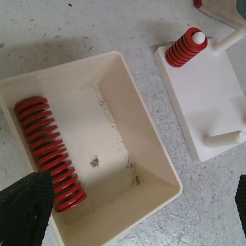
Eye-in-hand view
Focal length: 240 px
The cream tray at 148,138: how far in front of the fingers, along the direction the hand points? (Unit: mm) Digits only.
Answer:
118
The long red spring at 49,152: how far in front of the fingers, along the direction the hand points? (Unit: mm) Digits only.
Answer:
100
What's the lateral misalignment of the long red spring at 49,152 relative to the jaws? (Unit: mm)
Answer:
left: 90
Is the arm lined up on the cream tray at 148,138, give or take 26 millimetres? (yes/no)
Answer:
No
